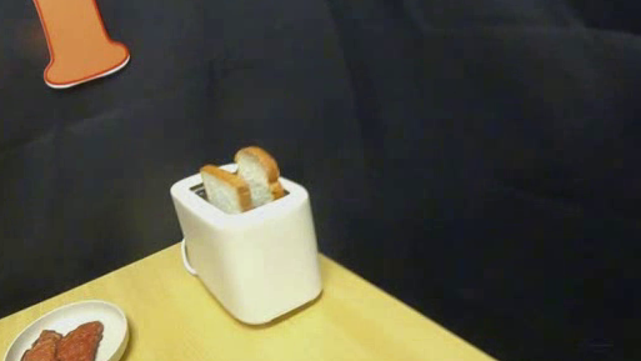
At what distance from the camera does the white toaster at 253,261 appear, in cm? 41.5 centimetres
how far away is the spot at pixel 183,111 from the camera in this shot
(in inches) 29.3 inches
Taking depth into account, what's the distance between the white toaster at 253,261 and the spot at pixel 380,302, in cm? 17.3 centimetres
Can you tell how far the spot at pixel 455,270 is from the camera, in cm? 80.8 centimetres
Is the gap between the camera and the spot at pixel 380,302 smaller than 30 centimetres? No
